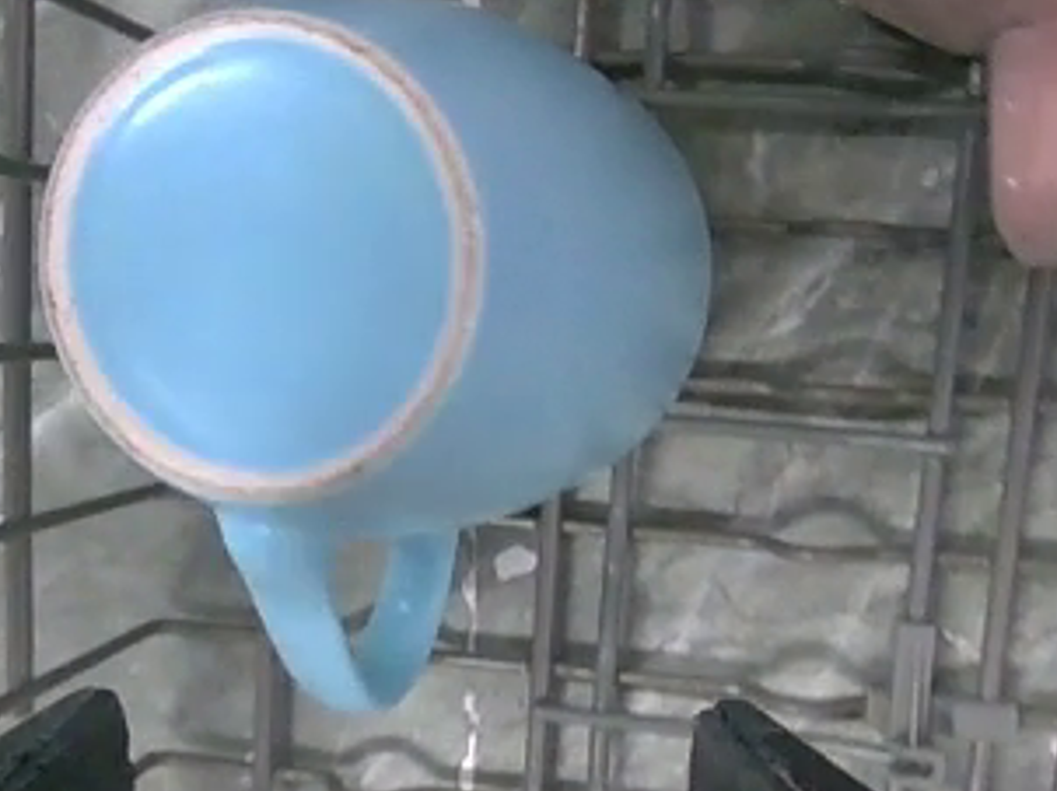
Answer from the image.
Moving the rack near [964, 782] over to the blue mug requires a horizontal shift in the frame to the left.
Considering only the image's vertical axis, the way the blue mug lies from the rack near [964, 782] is up.
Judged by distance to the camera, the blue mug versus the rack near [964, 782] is closer.
